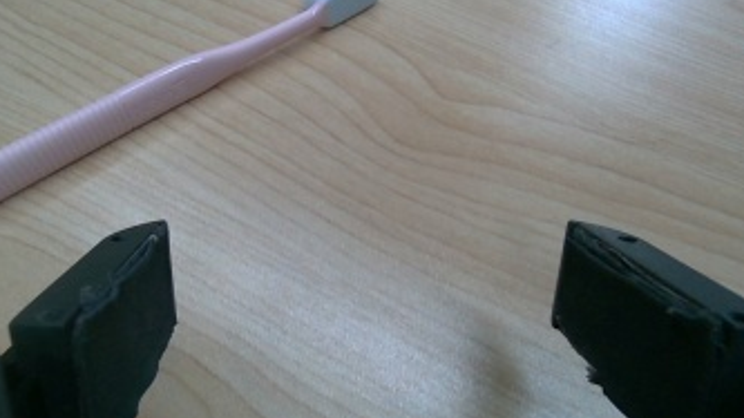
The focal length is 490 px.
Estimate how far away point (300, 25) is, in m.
0.17
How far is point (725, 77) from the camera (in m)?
0.17
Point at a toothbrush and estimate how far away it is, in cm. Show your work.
Pixel: (126, 90)
Opposite edges: (100, 100), (118, 135)
Span in pixels = √((118 - 100)² + (135 - 100)²) = 39 px
Real span ≈ 1.1 cm
Distance from the camera = focal length × real span / span in pixels = 490 × 1.1 / 39 = 13.8 cm
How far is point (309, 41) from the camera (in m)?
0.17
